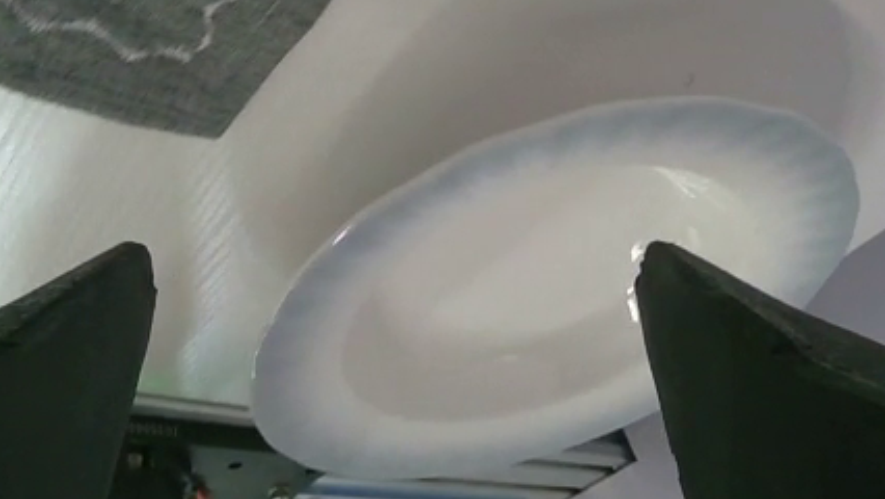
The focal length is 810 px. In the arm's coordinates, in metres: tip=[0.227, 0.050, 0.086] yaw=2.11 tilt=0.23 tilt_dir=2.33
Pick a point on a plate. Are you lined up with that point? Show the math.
Plate: at (460, 337)
Going straight down, the gripper lands at: (325, 7)
Error right in the picture ≈ 0.041 m
Error up in the picture ≈ -0.157 m
Picture right, in the arm's axes = (cos(yaw), sin(yaw)) = (cos(2.11), sin(2.11)) = (-0.513, 0.858)
Picture up, in the arm's axes = (-sin(yaw), cos(yaw)) = (-0.858, -0.513)
Move = error right × picture right + error up × picture up = 0.041 × (-0.513, 0.858) + (-0.157) × (-0.858, -0.513) = (0.114, 0.116) m
Goal = tip + move = (0.227, 0.050) + (0.114, 0.116) = (0.341, 0.166) m
Length of the move = √(0.114² + 0.116²) = 0.163 m
Lined up (within 0.02 m)? 0.163 ≥ 0.02, so no
